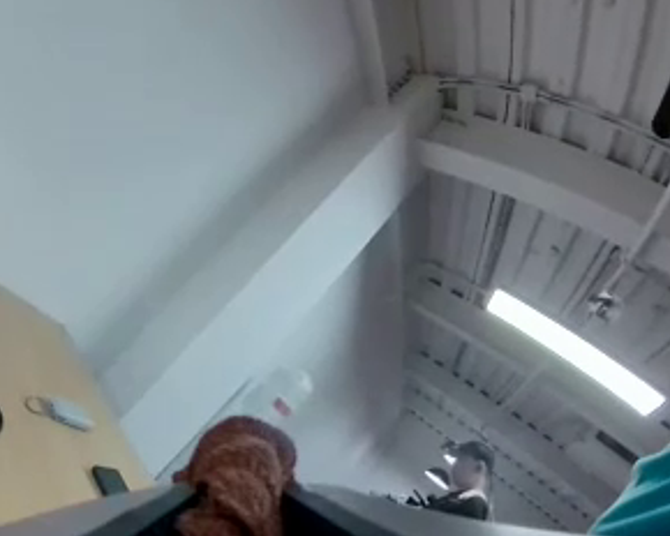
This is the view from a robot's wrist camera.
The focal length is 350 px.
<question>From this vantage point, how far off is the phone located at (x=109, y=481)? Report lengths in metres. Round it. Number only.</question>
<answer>0.4</answer>
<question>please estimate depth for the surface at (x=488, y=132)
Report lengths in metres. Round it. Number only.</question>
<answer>1.8</answer>
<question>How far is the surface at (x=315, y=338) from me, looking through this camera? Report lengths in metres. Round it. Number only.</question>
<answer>2.5</answer>
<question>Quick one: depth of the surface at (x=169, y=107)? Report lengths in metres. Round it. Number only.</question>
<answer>1.0</answer>
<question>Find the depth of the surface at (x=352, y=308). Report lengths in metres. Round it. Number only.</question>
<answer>2.7</answer>
